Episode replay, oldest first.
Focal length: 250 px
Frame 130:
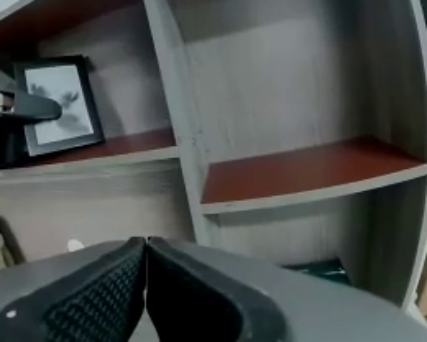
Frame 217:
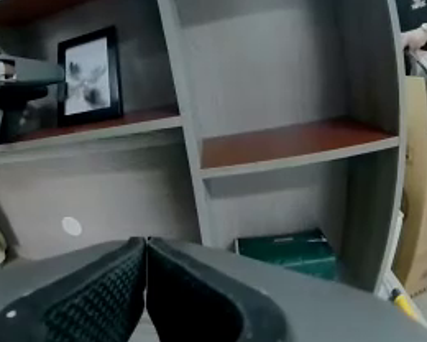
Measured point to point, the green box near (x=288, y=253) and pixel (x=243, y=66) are 31.7 centimetres apart.
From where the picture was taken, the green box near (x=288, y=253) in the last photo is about 43.9 centimetres away.
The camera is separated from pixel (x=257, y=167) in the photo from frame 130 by 34.5 centimetres.
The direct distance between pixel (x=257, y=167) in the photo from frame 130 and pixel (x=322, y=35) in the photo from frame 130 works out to 20.2 centimetres.
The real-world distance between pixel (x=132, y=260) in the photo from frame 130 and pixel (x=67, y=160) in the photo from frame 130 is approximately 23.3 centimetres.
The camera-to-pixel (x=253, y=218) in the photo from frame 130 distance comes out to 41.6 centimetres.
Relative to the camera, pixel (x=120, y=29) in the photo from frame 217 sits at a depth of 33.6 centimetres.
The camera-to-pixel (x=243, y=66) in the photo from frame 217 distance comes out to 36.9 centimetres.
